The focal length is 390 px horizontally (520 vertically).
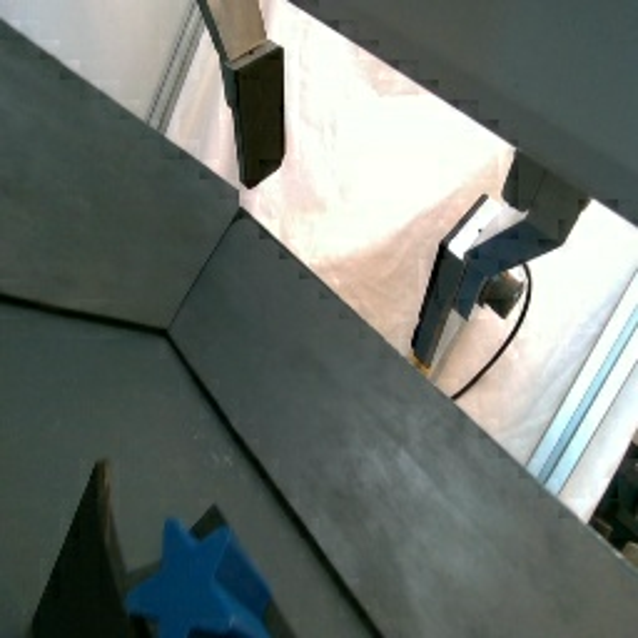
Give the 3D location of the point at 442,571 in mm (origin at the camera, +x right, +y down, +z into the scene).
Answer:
(118, 169, 349)

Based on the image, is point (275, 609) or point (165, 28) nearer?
point (275, 609)

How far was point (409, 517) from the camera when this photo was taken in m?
0.375

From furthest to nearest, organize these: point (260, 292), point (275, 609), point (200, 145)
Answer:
point (200, 145), point (260, 292), point (275, 609)

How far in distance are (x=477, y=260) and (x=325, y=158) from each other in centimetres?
59.0

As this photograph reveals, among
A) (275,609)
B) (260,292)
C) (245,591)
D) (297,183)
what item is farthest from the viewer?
(297,183)

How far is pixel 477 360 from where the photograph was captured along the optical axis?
53.3 cm

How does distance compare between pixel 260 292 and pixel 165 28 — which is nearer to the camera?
pixel 260 292

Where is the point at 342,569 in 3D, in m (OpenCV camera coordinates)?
(0.028, 0.168, 0.350)

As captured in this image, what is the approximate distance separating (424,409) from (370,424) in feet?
0.215

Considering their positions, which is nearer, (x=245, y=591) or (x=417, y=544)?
(x=245, y=591)

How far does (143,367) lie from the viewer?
42.5 cm

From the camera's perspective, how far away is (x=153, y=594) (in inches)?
5.93

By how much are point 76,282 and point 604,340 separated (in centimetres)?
58.1

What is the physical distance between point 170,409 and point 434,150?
1.488ft

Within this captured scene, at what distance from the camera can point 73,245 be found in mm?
411

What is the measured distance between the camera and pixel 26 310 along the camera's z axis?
0.371 m

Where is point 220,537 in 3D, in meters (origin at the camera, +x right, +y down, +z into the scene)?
(-0.037, 0.066, 0.157)

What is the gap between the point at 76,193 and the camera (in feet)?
1.372

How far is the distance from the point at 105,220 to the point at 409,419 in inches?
15.14

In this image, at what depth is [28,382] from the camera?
30.5 cm

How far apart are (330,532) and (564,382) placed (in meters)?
0.328

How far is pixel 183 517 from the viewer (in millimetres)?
301
